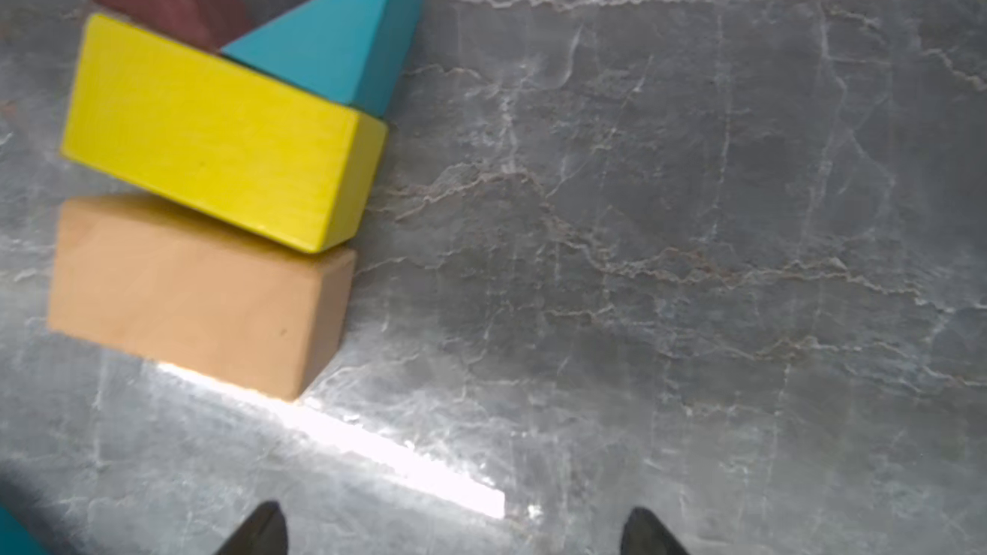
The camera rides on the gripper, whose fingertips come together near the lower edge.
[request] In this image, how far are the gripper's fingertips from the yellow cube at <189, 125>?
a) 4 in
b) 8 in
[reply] a
